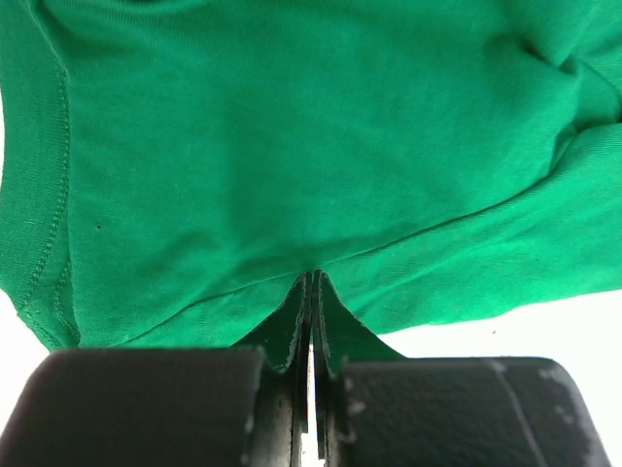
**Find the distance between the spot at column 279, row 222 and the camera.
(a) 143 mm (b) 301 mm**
a

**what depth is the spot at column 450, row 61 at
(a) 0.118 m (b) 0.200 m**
a

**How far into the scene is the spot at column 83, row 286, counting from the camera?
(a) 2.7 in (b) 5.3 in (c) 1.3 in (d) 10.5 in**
b

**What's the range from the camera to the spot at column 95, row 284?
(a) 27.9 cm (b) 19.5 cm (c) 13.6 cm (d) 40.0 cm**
c

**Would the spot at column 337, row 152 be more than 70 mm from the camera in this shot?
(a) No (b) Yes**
b

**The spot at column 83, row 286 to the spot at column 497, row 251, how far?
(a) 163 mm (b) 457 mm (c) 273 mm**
a

